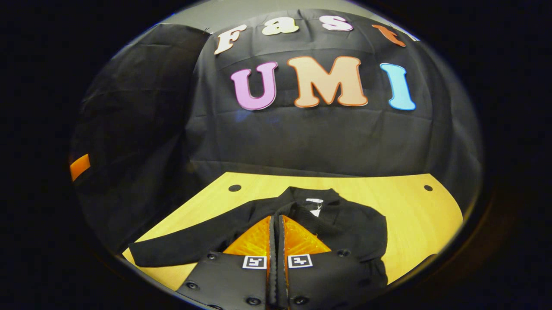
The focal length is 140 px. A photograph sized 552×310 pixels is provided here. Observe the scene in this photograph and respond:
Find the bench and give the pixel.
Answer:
(423,215)

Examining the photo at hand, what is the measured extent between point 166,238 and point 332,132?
795 millimetres

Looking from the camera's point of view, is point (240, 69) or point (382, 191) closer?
point (382, 191)

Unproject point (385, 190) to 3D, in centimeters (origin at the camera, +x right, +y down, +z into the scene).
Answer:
(43.0, 9.7, 41.4)

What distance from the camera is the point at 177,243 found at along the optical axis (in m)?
0.231

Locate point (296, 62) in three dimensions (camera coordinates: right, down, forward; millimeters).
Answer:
(119, -616, 524)

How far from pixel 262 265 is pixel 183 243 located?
12.14 inches

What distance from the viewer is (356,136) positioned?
1.934ft

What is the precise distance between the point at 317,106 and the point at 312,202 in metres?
0.506

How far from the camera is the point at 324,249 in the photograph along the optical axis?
78mm

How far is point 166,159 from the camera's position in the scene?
2.473 feet

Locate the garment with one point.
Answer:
(345, 224)

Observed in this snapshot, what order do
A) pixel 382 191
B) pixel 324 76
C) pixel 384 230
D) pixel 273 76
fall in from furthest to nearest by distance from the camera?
pixel 273 76 > pixel 324 76 > pixel 382 191 > pixel 384 230

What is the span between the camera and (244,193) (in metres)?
0.505

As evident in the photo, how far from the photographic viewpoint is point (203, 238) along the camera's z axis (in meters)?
0.269

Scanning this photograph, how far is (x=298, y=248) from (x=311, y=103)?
2.289ft

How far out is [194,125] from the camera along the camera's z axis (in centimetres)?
85.9

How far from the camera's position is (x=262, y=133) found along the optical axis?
77.2 centimetres

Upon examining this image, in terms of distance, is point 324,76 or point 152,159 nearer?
point 324,76
